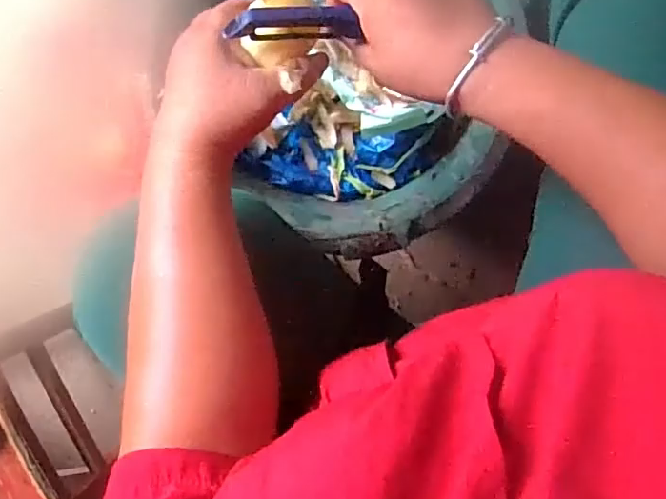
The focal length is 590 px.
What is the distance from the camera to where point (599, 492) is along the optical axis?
0.160 metres

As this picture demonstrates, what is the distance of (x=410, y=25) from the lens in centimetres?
30.8

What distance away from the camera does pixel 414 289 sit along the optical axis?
2.652 feet

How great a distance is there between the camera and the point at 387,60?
329 millimetres

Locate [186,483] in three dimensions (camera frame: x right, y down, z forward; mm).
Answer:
(-69, 117, 270)

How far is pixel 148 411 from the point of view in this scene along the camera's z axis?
0.295 m

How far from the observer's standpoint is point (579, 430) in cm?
17.6

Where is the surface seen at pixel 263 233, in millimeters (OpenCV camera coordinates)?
(-54, -13, 457)

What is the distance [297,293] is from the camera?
466 millimetres

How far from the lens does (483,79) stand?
0.988 ft

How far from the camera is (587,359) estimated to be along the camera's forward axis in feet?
0.634
